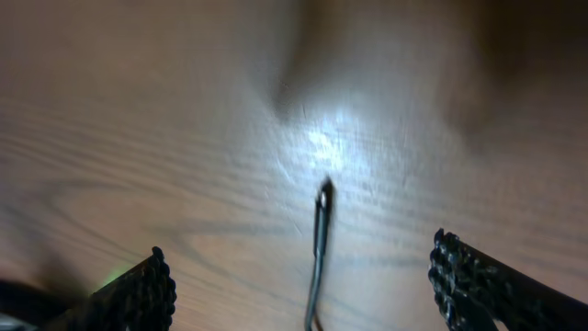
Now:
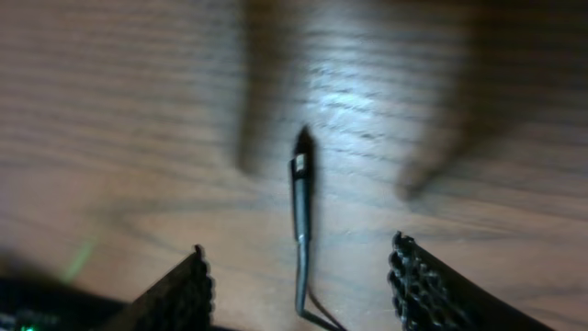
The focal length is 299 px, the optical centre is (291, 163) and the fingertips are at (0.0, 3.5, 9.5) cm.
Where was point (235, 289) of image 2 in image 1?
[253, 310]
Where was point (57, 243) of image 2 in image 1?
[106, 254]
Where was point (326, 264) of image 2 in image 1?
[333, 287]
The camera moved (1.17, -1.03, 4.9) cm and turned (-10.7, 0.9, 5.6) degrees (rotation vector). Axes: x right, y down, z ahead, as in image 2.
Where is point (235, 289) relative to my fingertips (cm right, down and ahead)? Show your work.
Match in image 1: (253, 310)
Lens distortion: small
Without the rotation = (253, 310) rotated by (10.7, -0.9, -5.6) degrees = (262, 249)
Disparity in y = 249 - 289 = -40 px
Pixels from centre = 249 - 163 = 86 px
Depth = (focal length * move down - pixels from centre * move ahead) / disparity = (299 * (-1.03) - 86 * 4.9) / (-40) = (-307.97 - 421.4) / (-40) = -729.37 / (-40) = 18.2 cm
Right of the camera = (x - centre x) * depth / focal length = (235 - 291) * 18.2 / 299 = -3.4 cm
Down from the camera = (y - centre y) * depth / focal length = (289 - 163) * 18.2 / 299 = 7.7 cm
Offset = (right, down, depth) - fingertips = (-3.4, 7.7, 18.2) - (0.0, 3.5, 9.5) = (-3.4, 4.2, 8.7) cm
Between the fingers? no
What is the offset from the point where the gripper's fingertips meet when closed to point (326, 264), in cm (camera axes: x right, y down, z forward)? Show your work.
Match in image 1: (333, 287)
Lens distortion: small
Without the rotation = (333, 287) rotated by (10.7, -0.9, -5.6) degrees = (335, 221)
Disparity in y = 221 - 264 = -43 px
Pixels from centre = 221 - 163 = 58 px
Depth = (focal length * move down - pixels from centre * move ahead) / disparity = (299 * (-1.03) - 58 * 4.9) / (-43) = (-307.97 - 284.2) / (-43) = -592.17 / (-43) = 13.8 cm
Right of the camera = (x - centre x) * depth / focal length = (326 - 291) * 13.8 / 299 = 1.6 cm
Down from the camera = (y - centre y) * depth / focal length = (264 - 163) * 13.8 / 299 = 4.7 cm
Offset = (right, down, depth) - fingertips = (1.6, 4.7, 13.8) - (0.0, 3.5, 9.5) = (1.6, 1.2, 4.3) cm
Between the fingers? no
